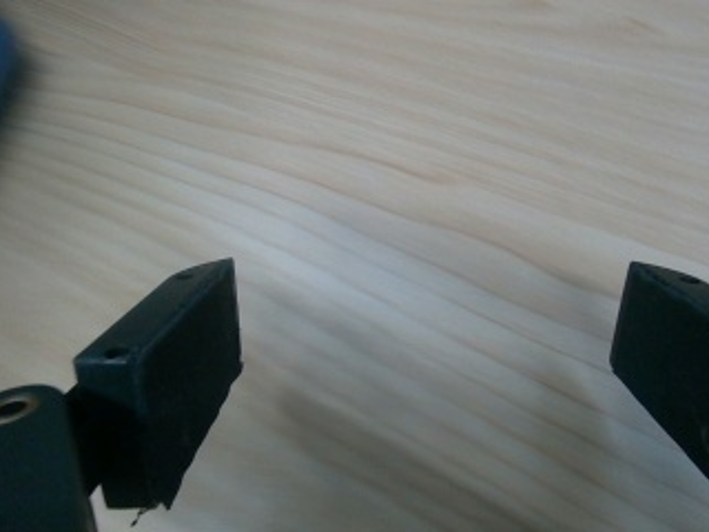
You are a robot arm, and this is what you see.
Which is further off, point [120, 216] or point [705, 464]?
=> I think point [120, 216].
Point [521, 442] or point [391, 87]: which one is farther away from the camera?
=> Point [391, 87] is farther.
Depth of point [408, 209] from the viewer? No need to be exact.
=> Maybe 14 centimeters.
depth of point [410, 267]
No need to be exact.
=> 13 centimeters or so.
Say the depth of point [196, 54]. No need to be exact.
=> 19 centimeters or so.
